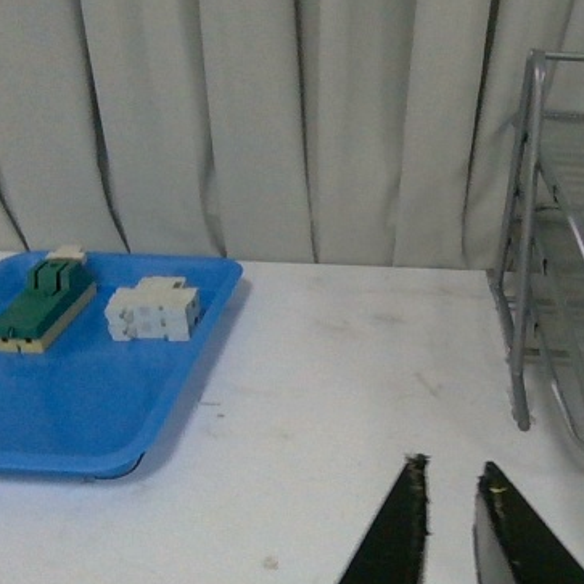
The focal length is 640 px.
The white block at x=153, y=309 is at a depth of 592mm.
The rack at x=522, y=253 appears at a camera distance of 519mm.
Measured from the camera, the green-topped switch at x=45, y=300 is 609mm away.
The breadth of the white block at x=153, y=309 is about 85mm.
